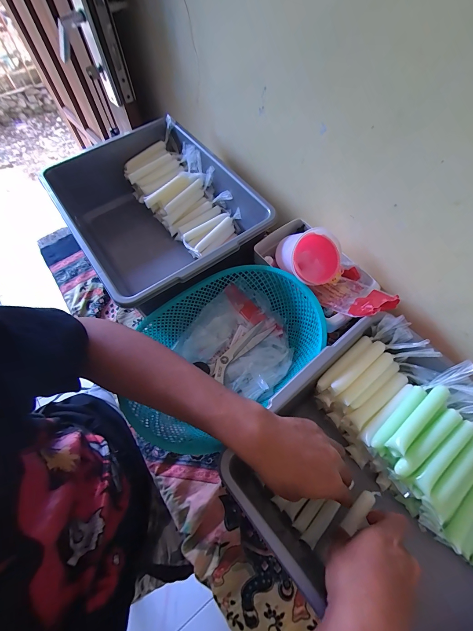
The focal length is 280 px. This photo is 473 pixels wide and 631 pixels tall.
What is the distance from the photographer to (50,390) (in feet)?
1.01

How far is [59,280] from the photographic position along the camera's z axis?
574mm

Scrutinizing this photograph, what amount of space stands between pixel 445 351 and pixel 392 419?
140 mm

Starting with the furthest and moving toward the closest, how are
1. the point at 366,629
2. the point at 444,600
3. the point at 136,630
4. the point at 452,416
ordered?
the point at 136,630 → the point at 444,600 → the point at 452,416 → the point at 366,629

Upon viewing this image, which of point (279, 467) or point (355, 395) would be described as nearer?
point (279, 467)

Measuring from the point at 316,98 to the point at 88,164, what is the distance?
0.46 metres

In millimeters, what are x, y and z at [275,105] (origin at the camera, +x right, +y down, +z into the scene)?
(68, -368, 485)

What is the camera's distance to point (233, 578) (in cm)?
36.2

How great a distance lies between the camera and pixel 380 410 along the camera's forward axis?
367mm

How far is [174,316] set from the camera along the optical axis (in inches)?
17.92

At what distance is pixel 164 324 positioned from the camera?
45.0cm

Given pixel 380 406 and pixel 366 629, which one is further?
pixel 380 406

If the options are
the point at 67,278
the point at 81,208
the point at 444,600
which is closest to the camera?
the point at 444,600

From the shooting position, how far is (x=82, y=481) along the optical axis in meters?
0.34

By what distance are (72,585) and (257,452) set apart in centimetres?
21.0

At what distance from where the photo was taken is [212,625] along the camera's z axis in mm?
802

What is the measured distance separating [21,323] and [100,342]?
74mm

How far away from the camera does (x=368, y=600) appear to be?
0.752 feet

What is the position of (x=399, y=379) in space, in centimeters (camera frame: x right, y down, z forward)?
(22.4, 8.8, 38.1)

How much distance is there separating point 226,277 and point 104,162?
39.0 centimetres

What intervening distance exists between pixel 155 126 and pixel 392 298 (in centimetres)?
58.2

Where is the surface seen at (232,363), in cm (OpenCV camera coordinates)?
(-0.6, 8.1, 46.8)

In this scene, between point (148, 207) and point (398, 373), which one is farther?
point (148, 207)
